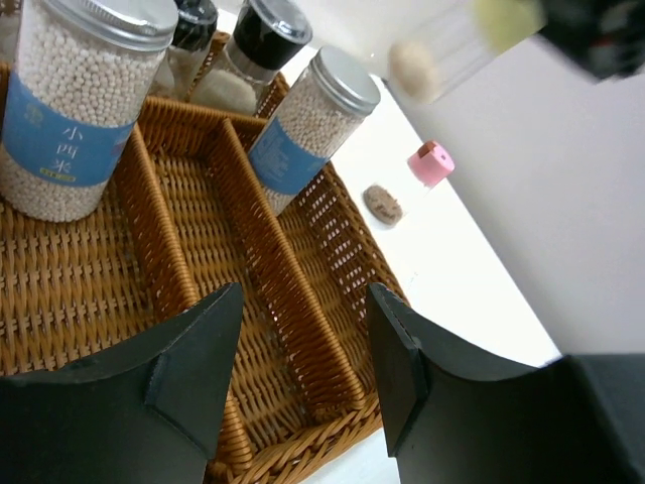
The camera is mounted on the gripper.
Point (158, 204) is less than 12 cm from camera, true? No.
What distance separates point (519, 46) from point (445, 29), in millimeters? My estimate is 526 mm.
